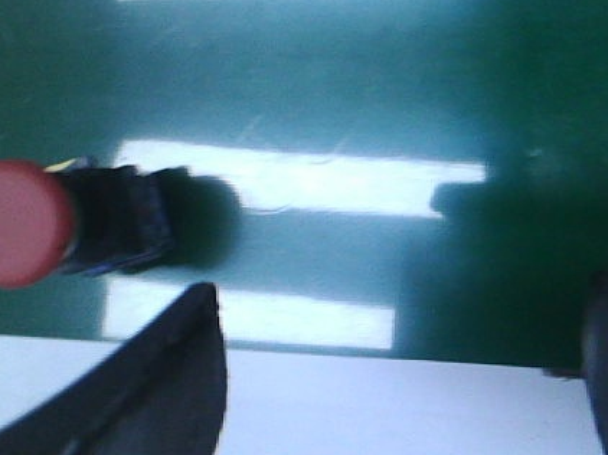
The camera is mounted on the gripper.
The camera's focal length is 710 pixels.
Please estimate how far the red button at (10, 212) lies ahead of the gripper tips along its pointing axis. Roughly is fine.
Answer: ~0.05 meters.
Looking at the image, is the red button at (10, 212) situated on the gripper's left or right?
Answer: Left.
